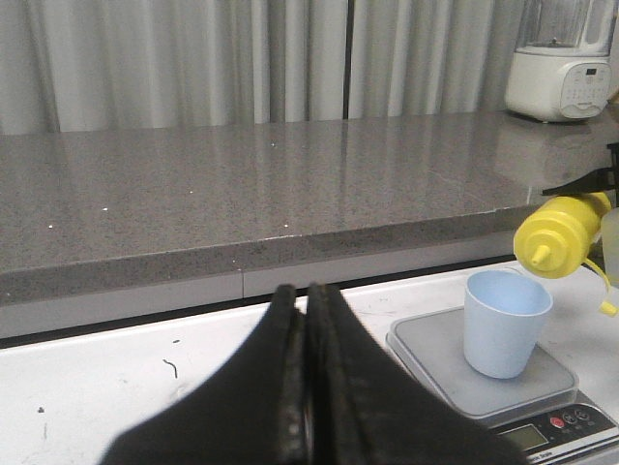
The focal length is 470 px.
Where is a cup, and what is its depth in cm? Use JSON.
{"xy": [504, 323], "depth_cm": 41.9}
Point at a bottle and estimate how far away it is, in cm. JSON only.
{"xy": [556, 235], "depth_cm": 44.0}
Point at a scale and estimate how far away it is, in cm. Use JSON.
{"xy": [484, 382], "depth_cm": 45.4}
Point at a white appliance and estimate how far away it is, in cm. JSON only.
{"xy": [567, 68], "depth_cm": 114.2}
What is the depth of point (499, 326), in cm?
42.3
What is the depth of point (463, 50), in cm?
132.6
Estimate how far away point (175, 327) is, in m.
0.585
